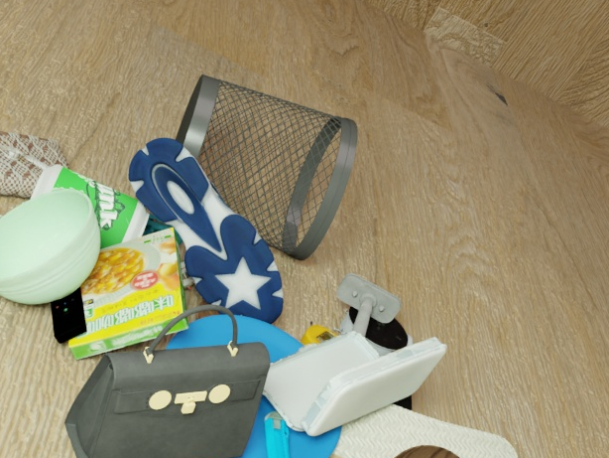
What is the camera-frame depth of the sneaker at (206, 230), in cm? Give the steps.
Edges: (140, 148), (271, 323)
Actual size across the view ≈ 28.1 cm
Apparent size = √((271 - 140)² + (323 - 148)²) = 219 px
Focal length ≈ 910 px
Depth = focal length × actual size / apparent size = 910 × 28.1 / 219 = 116.8 cm
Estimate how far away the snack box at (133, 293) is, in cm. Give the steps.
Edges: (67, 343), (184, 308)
Actual size across the view ≈ 14.0 cm
Apparent size = √((184 - 67)² + (343 - 308)²) = 122 px
Depth = focal length × actual size / apparent size = 910 × 14.0 / 122 = 104.4 cm
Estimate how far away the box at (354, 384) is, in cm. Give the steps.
Edges: (274, 407), (436, 339)
Actual size across the view ≈ 20.3 cm
Apparent size = √((436 - 274)² + (407 - 339)²) = 176 px
Depth = focal length × actual size / apparent size = 910 × 20.3 / 176 = 105.0 cm
